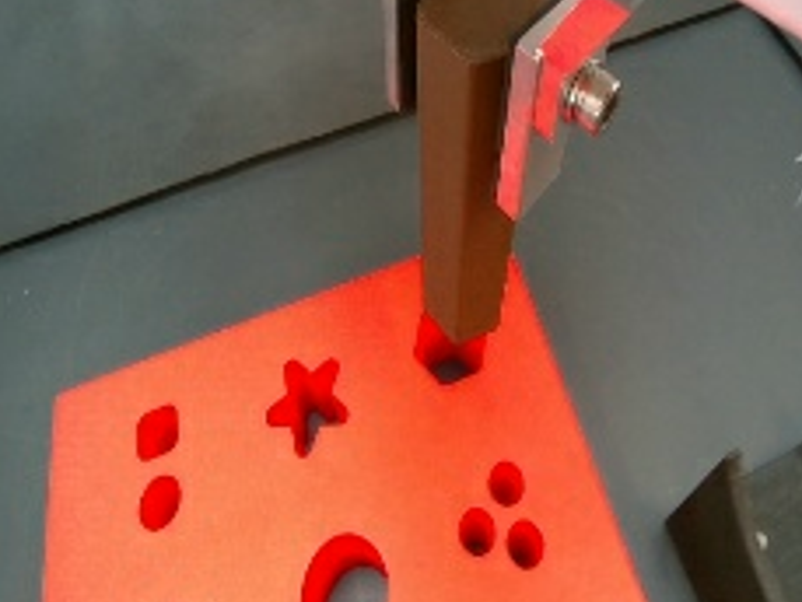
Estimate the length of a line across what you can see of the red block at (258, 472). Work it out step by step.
Real size ≈ 24.1 cm
Edge pixels: (54, 472), (597, 472)
Size in pixels = 597 − 54 = 543 px
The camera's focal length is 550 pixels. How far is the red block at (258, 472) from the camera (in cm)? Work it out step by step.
Distance from the camera = focal length × real size ÷ size in pixels = 550 × 24.1 ÷ 543 = 24.4 cm
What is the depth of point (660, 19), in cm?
43.2
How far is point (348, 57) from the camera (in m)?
0.381
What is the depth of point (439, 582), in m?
0.220
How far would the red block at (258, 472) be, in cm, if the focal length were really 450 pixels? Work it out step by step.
Distance from the camera = focal length × real size ÷ size in pixels = 450 × 24.1 ÷ 543 = 20.0 cm
